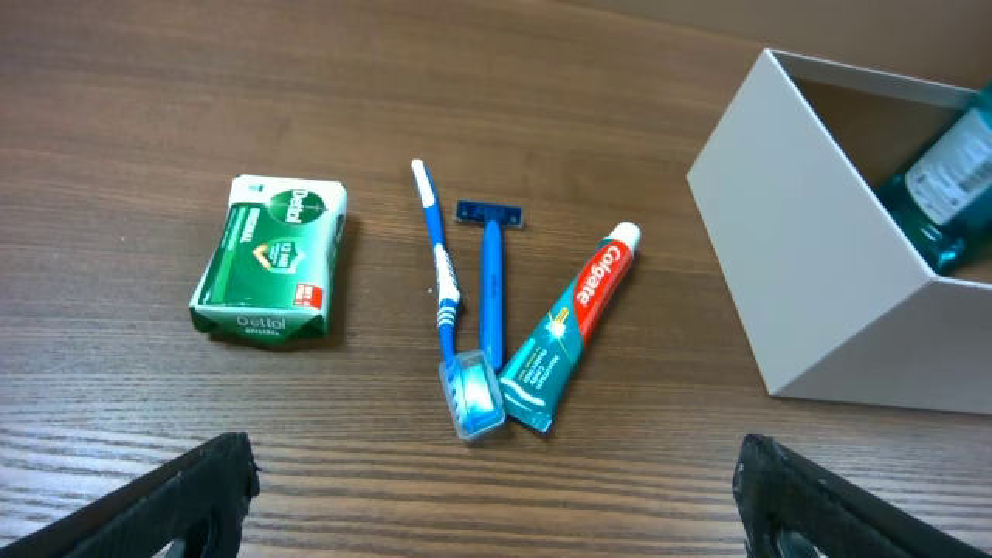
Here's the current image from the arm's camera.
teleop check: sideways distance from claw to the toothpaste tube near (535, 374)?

The arm's lateral step to align the jaws with the toothpaste tube near (535, 374) is 0.018 m to the right.

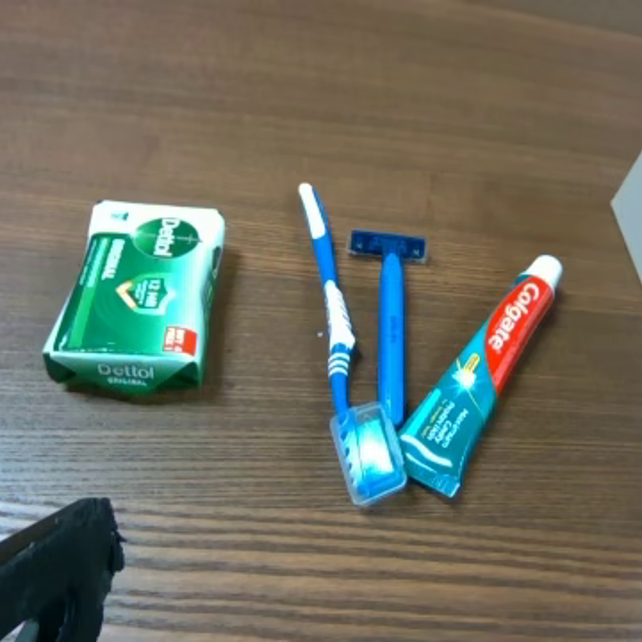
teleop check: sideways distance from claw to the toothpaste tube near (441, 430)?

The arm's lateral step to align the jaws with the toothpaste tube near (441, 430) is 0.018 m to the right.

